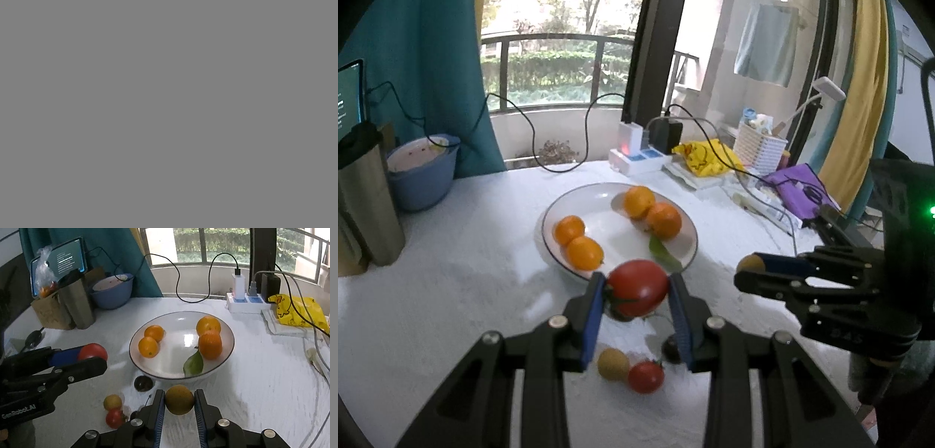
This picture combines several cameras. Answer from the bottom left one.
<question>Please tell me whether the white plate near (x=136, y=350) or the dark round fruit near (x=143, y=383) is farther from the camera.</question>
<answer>the white plate</answer>
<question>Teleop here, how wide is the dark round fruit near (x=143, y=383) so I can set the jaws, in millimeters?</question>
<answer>roughly 30mm</answer>
